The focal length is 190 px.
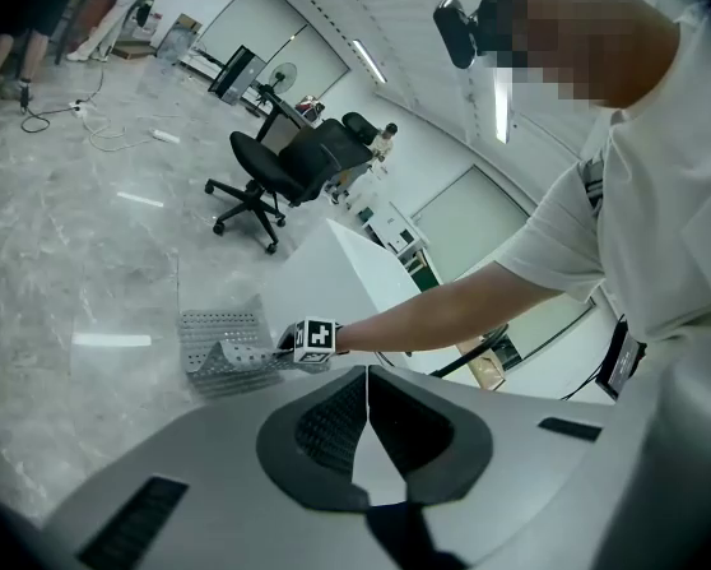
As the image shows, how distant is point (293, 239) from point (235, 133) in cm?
88.8

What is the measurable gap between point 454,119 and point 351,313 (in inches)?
174.56

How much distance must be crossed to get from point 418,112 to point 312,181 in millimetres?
4412

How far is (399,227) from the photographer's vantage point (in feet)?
10.585

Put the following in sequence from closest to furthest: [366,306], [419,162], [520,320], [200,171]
1. [366,306]
2. [200,171]
3. [520,320]
4. [419,162]

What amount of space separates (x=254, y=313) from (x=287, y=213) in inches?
46.08

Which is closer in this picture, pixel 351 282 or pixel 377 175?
pixel 351 282

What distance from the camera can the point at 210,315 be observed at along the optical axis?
712 mm

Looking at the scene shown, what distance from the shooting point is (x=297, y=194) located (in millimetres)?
1025

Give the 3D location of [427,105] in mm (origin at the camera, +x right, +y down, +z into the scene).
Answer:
(1515, -3877, 3016)

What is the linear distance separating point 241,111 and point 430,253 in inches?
177.75

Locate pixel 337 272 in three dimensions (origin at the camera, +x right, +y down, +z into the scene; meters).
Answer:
(-0.066, -0.045, 0.682)

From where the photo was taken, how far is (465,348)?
1.760 meters

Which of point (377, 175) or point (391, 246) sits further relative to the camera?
point (377, 175)

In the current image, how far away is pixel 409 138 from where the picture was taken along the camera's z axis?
11.736 feet

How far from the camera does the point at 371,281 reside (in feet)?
2.228

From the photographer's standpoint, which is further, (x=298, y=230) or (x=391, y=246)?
(x=391, y=246)

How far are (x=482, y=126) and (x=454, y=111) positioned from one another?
0.720 meters

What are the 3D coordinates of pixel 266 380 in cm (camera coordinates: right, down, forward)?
(-37.6, 40.6, 74.0)

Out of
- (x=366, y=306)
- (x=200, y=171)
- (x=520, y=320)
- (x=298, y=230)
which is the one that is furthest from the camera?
(x=520, y=320)

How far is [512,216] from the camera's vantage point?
2607 mm

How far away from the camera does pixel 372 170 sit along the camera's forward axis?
12.513ft

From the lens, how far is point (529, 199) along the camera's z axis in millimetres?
2419
